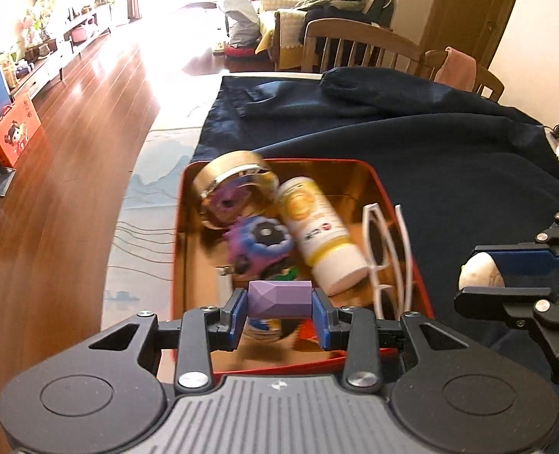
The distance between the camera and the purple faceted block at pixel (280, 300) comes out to 0.141 m.
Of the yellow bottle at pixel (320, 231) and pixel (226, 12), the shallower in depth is the yellow bottle at pixel (320, 231).
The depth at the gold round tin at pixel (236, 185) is 0.229 m.
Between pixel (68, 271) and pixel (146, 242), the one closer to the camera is pixel (146, 242).
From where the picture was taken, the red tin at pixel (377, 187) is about 0.258 m away.
